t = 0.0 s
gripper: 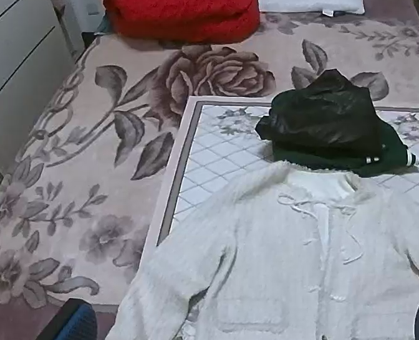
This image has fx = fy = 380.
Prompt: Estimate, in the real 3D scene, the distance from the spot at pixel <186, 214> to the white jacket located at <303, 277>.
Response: 312 mm

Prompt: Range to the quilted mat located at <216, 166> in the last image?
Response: 988 mm

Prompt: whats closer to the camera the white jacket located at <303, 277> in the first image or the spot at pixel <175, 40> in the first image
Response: The white jacket located at <303, 277> in the first image

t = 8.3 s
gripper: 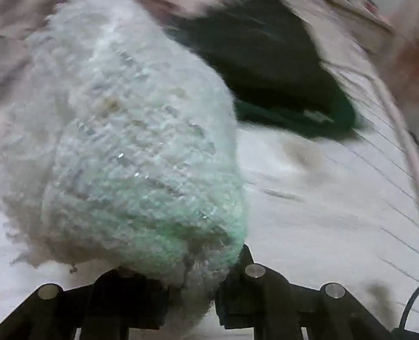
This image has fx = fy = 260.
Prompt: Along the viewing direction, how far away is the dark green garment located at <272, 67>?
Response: 380 mm

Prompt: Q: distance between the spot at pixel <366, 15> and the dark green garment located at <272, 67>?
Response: 1262 mm

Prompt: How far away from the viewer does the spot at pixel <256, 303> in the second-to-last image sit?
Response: 716 mm

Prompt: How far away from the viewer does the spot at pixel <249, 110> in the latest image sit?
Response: 412 mm

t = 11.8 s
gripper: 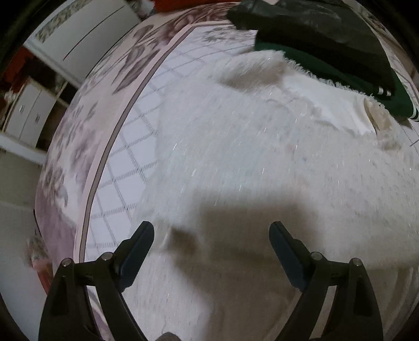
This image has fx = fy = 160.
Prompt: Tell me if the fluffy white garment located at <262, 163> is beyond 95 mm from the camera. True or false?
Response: True

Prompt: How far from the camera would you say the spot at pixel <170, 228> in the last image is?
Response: 182 mm

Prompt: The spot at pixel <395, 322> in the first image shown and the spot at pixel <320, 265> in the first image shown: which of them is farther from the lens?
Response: The spot at pixel <320, 265> in the first image shown

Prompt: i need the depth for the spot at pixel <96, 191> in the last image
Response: 256 mm

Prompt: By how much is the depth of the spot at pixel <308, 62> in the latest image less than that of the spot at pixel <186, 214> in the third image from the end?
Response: 740 mm

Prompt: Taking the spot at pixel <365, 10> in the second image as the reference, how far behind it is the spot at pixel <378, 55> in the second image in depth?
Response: 223 mm

